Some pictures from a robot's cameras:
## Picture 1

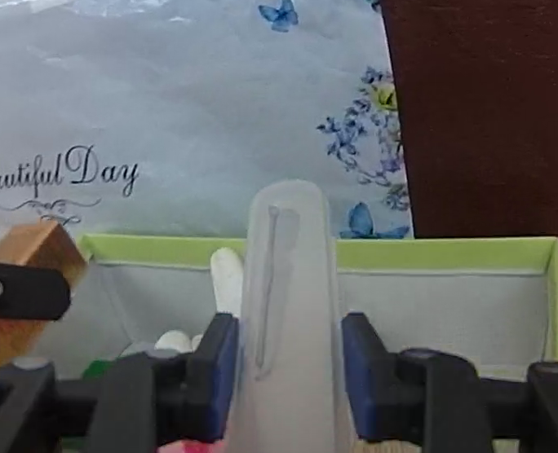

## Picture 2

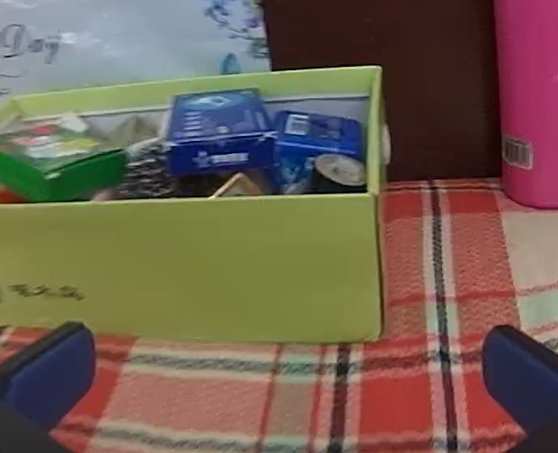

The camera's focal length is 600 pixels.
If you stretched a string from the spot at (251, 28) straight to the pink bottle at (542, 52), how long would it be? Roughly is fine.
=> 198 millimeters
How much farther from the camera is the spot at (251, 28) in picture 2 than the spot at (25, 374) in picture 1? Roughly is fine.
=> 322 millimeters
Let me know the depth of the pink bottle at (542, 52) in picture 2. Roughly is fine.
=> 333 millimeters
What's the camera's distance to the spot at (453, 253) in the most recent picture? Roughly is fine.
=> 349 millimeters
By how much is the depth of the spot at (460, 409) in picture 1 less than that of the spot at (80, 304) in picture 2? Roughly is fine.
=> 239 millimeters
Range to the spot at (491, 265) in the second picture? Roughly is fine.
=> 335 millimeters
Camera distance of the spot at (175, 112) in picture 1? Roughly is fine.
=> 333 millimeters
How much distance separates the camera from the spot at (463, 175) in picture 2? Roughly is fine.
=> 446 millimeters
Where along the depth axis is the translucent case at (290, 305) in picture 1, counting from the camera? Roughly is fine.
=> 138 millimeters
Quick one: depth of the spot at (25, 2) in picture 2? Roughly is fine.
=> 414 millimeters
